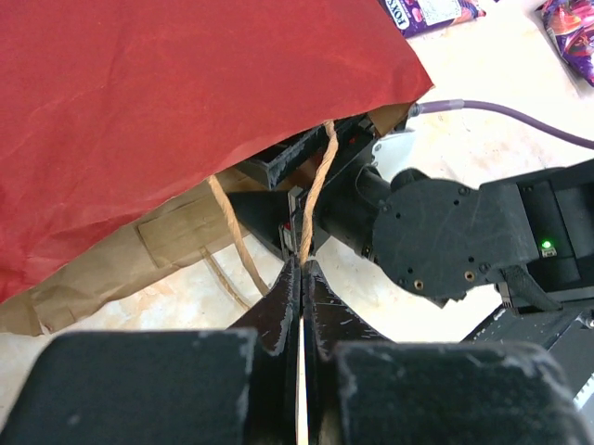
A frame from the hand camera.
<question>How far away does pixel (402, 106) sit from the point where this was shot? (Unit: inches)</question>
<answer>about 9.6 in</answer>
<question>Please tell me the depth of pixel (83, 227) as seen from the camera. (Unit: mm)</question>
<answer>about 154 mm</answer>
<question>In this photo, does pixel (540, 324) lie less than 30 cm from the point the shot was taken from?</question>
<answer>no</answer>
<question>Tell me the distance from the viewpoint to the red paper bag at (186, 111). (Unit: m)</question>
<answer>about 0.172 m</answer>
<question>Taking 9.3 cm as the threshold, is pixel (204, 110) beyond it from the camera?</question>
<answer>yes</answer>
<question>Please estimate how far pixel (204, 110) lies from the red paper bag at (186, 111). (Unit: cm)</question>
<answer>about 0.9 cm</answer>
